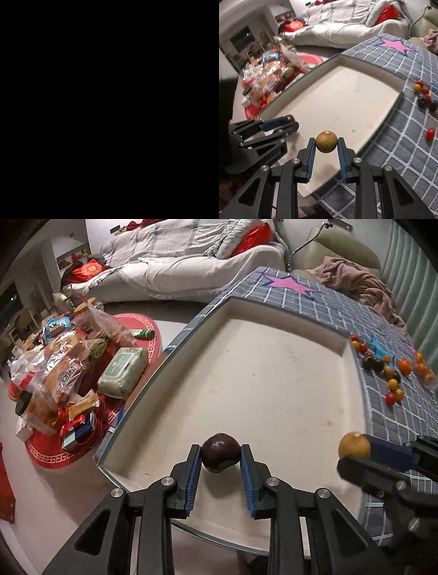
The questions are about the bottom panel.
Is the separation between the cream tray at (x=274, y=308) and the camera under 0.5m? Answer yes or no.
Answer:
yes
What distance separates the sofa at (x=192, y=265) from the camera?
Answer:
0.882m
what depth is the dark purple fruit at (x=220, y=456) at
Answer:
0.107m
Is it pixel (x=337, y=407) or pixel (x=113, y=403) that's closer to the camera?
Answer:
pixel (x=337, y=407)
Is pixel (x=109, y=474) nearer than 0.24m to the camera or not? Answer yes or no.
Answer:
yes
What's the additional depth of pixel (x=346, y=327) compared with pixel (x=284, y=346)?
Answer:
0.065m
